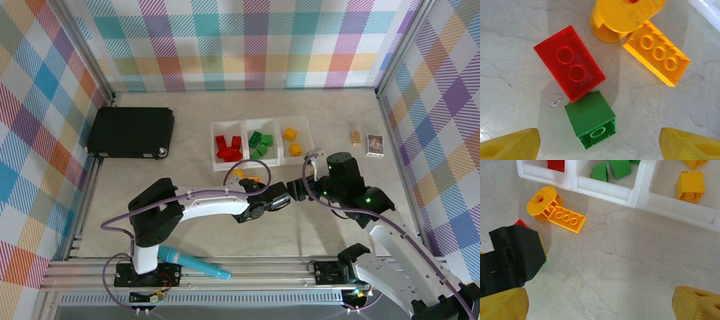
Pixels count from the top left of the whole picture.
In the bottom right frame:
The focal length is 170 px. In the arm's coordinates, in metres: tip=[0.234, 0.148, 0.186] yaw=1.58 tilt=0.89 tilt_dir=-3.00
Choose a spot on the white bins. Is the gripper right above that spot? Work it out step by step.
White bins: at (604, 191)
Where the gripper would land: (619, 303)
Error right in the image: about -0.011 m
Error up in the image: about 0.169 m
Image right, in the arm's axes = (cos(yaw), sin(yaw)) = (cos(1.58), sin(1.58)) = (-0.009, 1.000)
Image up, in the arm's axes = (-sin(yaw), cos(yaw)) = (-1.000, -0.009)
Move = error right * image right + error up * image up = -0.011 * (-0.009, 1.000) + 0.169 * (-1.000, -0.009) = (-0.169, -0.013) m
Goal = tip + move = (0.234, 0.148) + (-0.169, -0.013) = (0.065, 0.135) m
Length of the move = sqrt((-0.169)^2 + (-0.013)^2) = 0.169 m
Lined up (within 0.02 m)? 0.169 >= 0.02, so no
